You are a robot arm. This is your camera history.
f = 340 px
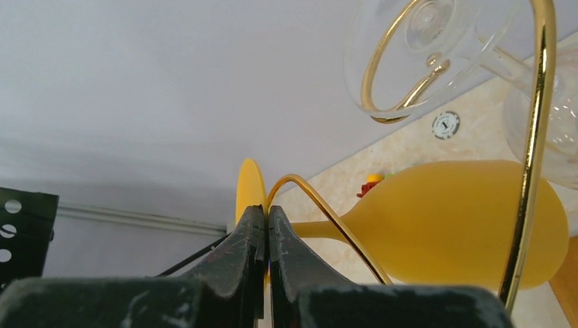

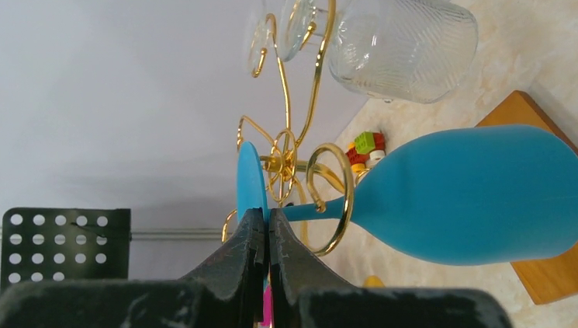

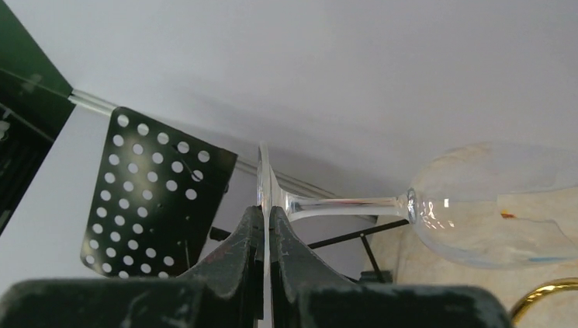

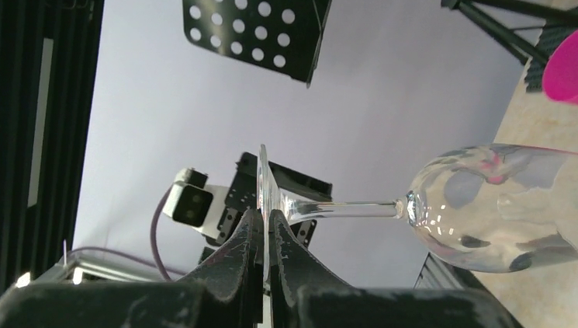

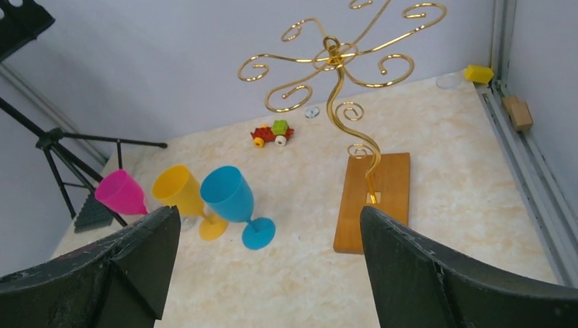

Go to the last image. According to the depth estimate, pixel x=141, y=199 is 73.7 cm from the camera.
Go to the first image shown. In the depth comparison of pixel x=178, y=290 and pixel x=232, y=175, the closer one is pixel x=178, y=290.
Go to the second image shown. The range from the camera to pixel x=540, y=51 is 40.3 cm.
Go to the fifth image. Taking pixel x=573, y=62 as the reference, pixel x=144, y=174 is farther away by 49.7 cm.
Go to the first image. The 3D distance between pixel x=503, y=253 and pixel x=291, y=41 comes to 30.9 cm.
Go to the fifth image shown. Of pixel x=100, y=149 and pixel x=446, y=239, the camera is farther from pixel x=100, y=149.
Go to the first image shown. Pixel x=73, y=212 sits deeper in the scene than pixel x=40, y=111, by 34.9 cm.
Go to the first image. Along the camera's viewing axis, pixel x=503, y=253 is 16.0 cm out.
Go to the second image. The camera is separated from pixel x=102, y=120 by 64.1 cm.
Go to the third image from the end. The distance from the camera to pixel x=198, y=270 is 7.9 cm.
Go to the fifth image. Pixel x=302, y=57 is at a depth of 80.8 cm.
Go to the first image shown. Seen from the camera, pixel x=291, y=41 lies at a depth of 38.9 cm.
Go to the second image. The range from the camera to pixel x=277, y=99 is 67.0 cm.
